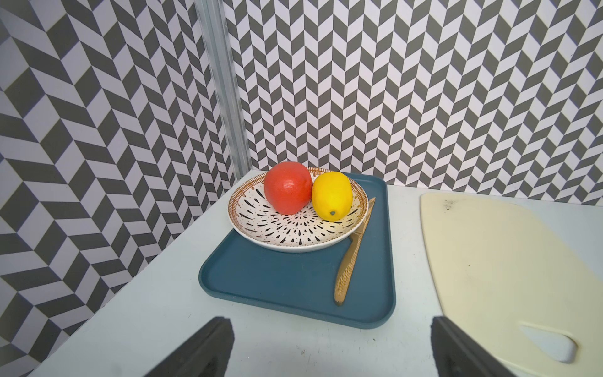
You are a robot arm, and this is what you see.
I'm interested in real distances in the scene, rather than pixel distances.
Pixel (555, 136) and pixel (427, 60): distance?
My estimate is 0.270 m.
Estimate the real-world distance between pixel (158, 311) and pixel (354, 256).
0.226 m or so.
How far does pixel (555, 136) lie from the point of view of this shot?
Approximately 0.380 m.
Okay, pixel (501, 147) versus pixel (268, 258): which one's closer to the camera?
Pixel (268, 258), I think.
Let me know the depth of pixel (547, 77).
0.342 m, roughly.
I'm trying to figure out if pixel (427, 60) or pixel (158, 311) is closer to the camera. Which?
Pretty sure it's pixel (158, 311).
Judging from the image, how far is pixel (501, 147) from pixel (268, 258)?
Somewhere around 0.469 m.
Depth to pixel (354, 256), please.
The depth is 0.271 m.
